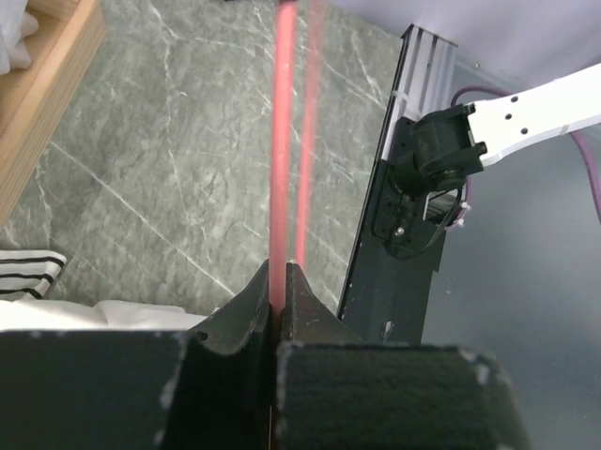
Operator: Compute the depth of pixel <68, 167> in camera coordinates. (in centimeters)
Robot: 42.0 centimeters
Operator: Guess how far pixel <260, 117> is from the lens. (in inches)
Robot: 19.8 inches
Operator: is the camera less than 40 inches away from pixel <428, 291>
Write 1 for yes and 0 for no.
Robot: 1
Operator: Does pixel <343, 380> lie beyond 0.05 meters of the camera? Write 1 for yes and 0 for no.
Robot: 0
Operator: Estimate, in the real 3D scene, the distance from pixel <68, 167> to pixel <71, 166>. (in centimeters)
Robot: 0.4 centimeters
